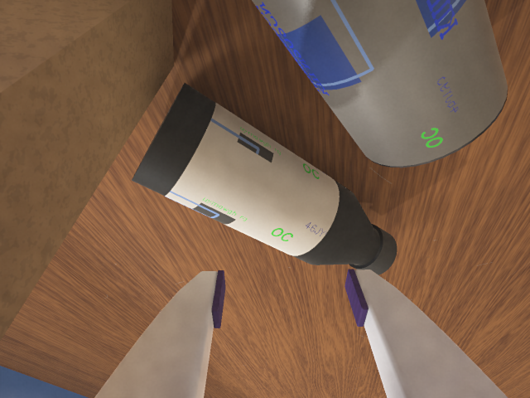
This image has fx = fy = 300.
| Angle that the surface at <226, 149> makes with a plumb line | 34° |
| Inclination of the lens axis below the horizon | 44° |
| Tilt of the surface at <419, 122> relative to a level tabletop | 8° |
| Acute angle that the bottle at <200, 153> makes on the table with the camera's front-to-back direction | 56° |
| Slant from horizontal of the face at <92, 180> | 90° |
